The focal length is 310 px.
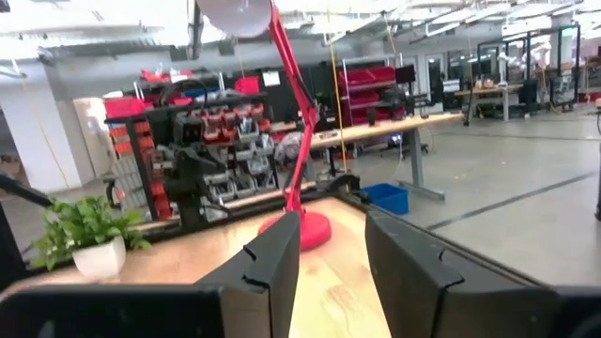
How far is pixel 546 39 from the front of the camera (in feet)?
17.588

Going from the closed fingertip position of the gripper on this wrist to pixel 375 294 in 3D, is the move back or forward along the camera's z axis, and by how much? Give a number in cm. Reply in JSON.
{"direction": "forward", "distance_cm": 29.1}

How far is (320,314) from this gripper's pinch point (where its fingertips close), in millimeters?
313

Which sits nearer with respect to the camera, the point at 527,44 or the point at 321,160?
the point at 321,160

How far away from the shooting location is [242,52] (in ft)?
16.637

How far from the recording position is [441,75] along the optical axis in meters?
5.717

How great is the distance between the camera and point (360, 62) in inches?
204.81

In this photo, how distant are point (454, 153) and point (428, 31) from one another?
2.644 m

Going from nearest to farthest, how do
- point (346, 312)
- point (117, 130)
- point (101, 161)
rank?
point (346, 312), point (117, 130), point (101, 161)

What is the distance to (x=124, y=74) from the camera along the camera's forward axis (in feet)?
16.557

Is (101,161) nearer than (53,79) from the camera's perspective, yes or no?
No

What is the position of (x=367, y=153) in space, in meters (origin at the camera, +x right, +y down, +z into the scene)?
(1.067, -0.276, 4.959)

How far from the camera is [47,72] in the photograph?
476.4 cm

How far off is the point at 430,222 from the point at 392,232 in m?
2.512

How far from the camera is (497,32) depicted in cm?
561.1

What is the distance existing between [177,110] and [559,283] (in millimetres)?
1898

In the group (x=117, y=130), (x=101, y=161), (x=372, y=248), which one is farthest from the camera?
(x=101, y=161)

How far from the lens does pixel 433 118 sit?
9.006 ft

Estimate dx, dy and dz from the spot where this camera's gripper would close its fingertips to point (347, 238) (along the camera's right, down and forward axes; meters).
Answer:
(0.074, 0.108, 0.455)

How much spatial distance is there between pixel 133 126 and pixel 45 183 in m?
3.863

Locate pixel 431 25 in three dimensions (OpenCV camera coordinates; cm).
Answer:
(236.6, -264.5, 552.0)

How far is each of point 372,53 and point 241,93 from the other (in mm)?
4004

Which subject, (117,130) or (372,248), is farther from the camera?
(117,130)

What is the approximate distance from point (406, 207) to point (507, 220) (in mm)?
718

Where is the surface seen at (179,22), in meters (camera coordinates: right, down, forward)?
(-1.906, -2.314, 4.708)

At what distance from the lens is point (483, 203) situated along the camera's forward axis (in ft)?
8.362

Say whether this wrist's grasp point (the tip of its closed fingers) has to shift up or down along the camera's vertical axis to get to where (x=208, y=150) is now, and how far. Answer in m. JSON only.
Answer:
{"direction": "up", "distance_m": 0.057}
